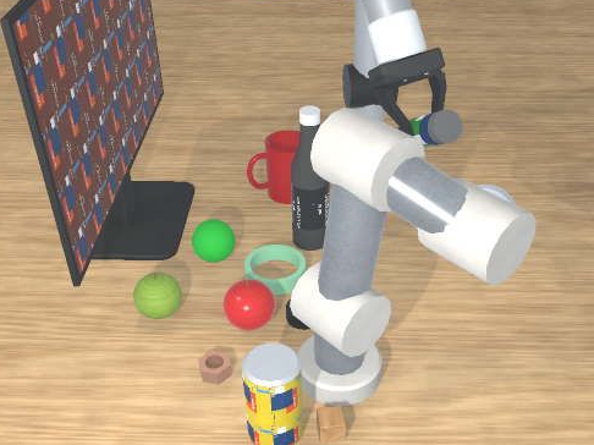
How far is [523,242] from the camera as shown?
0.744m

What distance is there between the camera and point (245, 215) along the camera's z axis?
124.0 cm

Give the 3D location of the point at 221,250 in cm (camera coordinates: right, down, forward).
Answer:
(-11.4, 4.2, 110.1)

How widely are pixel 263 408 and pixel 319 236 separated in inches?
15.81

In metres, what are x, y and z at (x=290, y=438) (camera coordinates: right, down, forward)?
(-0.008, 0.251, 0.832)

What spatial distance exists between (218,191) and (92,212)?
339 mm

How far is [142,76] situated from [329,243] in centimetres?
59.8

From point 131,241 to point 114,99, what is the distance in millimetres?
226

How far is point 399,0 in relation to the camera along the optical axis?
3.153 feet

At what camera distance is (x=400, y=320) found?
1020 millimetres

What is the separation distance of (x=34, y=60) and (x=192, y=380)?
0.430 meters

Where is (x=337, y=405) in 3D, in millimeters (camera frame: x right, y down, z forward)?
(51, 228, 892)

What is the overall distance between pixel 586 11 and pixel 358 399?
1.559m

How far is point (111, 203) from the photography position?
42.62 inches

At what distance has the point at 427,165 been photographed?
75.1 centimetres

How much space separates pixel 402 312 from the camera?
3.395ft

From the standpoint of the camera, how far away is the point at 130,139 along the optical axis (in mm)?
1178

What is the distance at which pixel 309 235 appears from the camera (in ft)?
3.739
